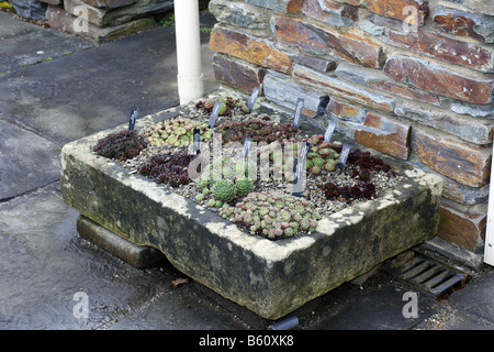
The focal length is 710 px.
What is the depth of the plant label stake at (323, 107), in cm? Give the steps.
Opposite edges: (325, 95), (320, 116)
Physical size: about 12.4 cm
Size in the image = sqrt((325 - 320)^2 + (116 - 95)^2) = 22 px
Distance from the camera = focal length * physical size / size in the image = 710 * 12.4 / 22 = 400.2 cm
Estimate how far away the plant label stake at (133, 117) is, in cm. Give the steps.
Opposite edges: (135, 107), (130, 130)
Physical size: about 13.5 cm
Size in the image = sqrt((135 - 130)^2 + (130 - 107)^2) = 24 px
Distance from the camera = focal length * physical size / size in the image = 710 * 13.5 / 24 = 399.4 cm
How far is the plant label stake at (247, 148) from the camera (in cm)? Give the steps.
Opposite edges: (249, 137), (243, 157)
Physical size: about 10.9 cm
Size in the image = sqrt((249 - 243)^2 + (157 - 137)^2) = 21 px
Distance from the camera = focal length * physical size / size in the image = 710 * 10.9 / 21 = 368.5 cm
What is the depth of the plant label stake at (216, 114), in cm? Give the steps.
Opposite edges: (219, 100), (209, 128)
Physical size: about 16.7 cm
Size in the image = sqrt((219 - 209)^2 + (128 - 100)^2) = 30 px
Distance from the camera = focal length * physical size / size in the image = 710 * 16.7 / 30 = 395.2 cm
